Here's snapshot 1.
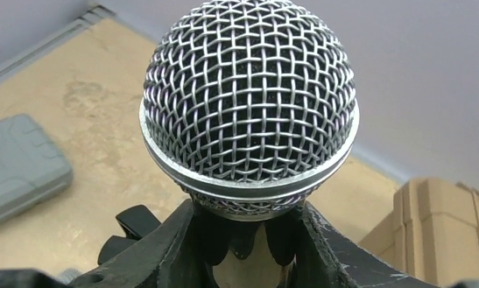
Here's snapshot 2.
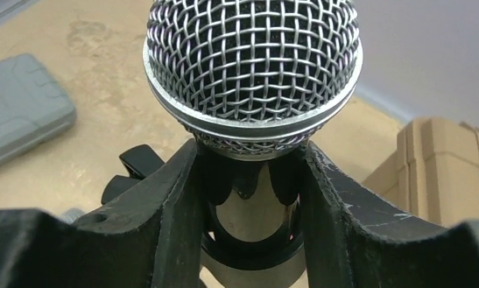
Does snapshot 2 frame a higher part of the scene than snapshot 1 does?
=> No
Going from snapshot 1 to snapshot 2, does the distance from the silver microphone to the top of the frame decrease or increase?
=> Decrease
